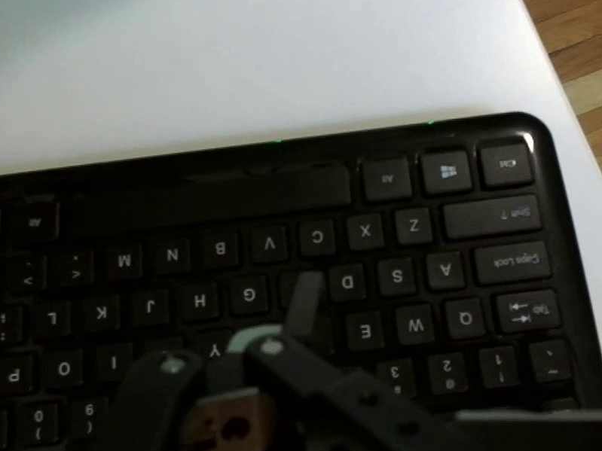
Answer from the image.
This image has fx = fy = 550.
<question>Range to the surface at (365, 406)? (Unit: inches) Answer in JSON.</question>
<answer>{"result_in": 3.5}</answer>
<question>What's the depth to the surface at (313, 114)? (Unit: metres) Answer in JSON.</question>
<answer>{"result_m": 0.246}</answer>
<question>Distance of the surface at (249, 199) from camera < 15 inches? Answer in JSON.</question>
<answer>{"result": true}</answer>
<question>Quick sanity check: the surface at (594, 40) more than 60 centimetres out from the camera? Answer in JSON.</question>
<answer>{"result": true}</answer>
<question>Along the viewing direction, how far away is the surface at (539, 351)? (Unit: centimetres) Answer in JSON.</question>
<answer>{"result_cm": 19.6}</answer>
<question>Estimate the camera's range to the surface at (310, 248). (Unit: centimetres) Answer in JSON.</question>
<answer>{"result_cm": 21.7}</answer>
